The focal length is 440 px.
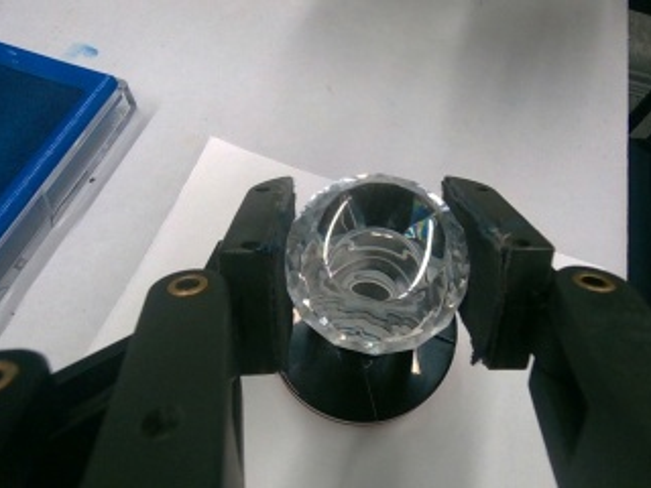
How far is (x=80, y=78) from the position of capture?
6.36 inches

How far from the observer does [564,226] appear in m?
0.16

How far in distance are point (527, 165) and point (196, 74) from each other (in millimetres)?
139

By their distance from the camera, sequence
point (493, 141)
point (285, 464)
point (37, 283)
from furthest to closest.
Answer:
point (493, 141) → point (37, 283) → point (285, 464)

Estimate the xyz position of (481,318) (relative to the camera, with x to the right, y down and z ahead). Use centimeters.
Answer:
(3.1, 1.5, 8.5)

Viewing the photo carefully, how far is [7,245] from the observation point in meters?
0.14

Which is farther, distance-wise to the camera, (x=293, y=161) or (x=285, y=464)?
(x=293, y=161)

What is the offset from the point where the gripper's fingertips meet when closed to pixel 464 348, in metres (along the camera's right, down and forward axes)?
(0.034, 0.038, 0.030)

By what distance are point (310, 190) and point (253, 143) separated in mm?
30

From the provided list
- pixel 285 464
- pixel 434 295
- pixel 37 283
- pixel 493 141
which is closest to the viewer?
pixel 434 295

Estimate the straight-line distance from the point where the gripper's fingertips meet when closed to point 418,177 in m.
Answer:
0.07

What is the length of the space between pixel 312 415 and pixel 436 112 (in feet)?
0.41

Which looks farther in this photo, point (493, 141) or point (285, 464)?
point (493, 141)

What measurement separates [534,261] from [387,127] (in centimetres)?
11.2

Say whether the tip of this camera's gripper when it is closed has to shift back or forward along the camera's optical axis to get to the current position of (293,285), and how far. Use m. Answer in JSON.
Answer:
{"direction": "back", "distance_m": 0.021}

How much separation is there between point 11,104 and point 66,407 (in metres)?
0.13

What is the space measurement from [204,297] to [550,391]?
6.0 centimetres

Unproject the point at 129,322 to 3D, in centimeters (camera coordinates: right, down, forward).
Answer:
(-6.0, 2.4, 13.9)

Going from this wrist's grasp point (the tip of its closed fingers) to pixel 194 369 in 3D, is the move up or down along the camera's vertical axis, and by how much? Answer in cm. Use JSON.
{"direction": "down", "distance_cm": 2.1}

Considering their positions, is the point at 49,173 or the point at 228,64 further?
the point at 228,64

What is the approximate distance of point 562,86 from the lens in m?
0.19

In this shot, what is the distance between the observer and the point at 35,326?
0.14 m

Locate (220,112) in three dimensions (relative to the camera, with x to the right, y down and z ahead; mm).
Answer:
(-41, -52, 176)

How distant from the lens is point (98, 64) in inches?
7.30

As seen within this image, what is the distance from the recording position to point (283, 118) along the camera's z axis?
6.91 inches

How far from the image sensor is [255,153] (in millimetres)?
168

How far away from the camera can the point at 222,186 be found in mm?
161
